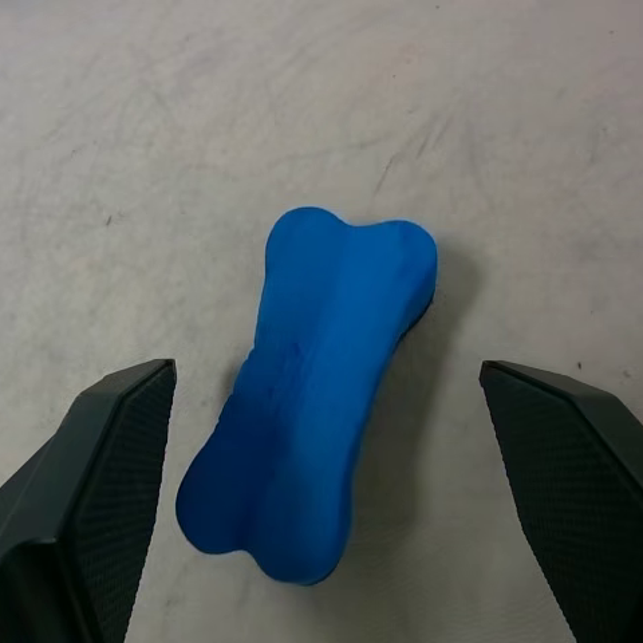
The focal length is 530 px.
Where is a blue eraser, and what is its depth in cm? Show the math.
Location: (267, 485)
Edge pixels: (250, 553), (364, 225)
Span in the image = √((364 − 250)² + (553 − 225)²) = 347 px
Real span ≈ 6.8 cm
Distance = focal length × real span ÷ span in the image = 530 × 6.8 ÷ 347 = 10.4 cm
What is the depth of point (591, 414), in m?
0.072
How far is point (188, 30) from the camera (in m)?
0.172
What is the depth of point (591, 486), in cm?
6.9
